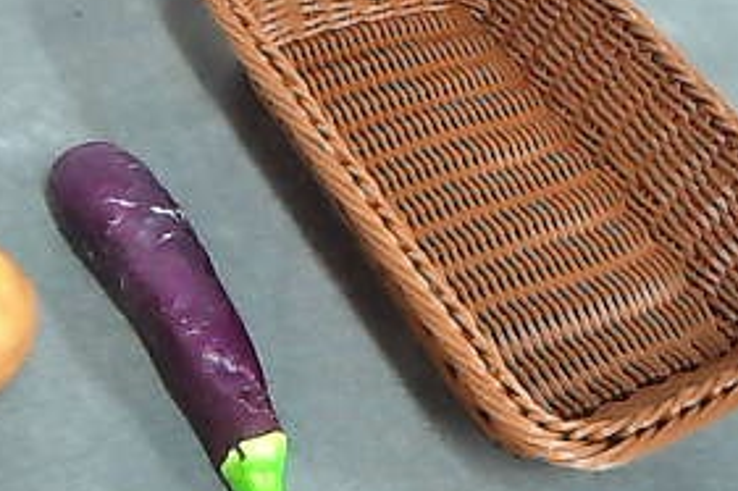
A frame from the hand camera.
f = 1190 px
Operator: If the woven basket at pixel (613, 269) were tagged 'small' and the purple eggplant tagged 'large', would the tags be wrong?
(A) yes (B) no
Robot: (A) yes
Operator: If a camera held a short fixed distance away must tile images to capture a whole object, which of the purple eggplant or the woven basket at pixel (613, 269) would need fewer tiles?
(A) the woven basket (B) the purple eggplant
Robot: (B) the purple eggplant
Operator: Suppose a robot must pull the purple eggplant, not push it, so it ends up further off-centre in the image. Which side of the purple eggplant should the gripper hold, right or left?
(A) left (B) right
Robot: (A) left
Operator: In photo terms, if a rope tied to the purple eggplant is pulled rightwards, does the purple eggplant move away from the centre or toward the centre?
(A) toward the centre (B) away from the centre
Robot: (A) toward the centre
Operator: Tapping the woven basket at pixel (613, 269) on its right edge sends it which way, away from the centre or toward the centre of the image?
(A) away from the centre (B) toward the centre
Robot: (B) toward the centre
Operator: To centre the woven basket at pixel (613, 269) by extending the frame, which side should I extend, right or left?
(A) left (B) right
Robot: (B) right
